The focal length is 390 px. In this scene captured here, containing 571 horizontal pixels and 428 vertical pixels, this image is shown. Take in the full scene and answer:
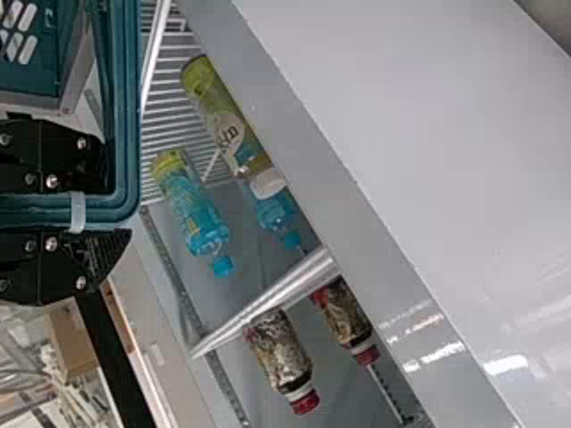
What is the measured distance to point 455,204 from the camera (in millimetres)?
224

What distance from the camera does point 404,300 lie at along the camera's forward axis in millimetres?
190

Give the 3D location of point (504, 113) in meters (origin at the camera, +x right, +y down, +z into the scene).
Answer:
(0.172, -0.080, 0.321)

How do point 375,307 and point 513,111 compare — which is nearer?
point 375,307

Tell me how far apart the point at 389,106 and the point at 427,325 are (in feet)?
0.443

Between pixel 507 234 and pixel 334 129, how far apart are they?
117mm

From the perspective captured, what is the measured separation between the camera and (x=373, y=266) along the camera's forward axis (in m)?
0.198

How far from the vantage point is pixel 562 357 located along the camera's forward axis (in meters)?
0.195

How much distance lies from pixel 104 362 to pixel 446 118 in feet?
1.835

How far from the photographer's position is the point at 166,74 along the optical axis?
46.4 cm

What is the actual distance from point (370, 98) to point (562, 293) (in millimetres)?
152

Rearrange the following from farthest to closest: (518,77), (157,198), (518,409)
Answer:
(157,198) → (518,77) → (518,409)

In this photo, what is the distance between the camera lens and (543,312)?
207 millimetres

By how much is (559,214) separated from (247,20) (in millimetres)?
238

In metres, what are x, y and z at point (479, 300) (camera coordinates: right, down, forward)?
(0.091, 0.041, 0.191)

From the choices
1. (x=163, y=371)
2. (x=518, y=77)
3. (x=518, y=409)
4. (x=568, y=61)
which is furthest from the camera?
(x=163, y=371)

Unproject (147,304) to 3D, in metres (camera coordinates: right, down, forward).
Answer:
(-0.232, 0.151, 0.627)

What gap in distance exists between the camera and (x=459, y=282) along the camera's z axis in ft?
0.629

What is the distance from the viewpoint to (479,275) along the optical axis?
0.201 meters

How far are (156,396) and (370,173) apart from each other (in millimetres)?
526

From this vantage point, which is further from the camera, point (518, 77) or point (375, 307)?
point (518, 77)

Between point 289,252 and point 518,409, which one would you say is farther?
point 289,252

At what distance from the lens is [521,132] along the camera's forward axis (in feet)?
1.037
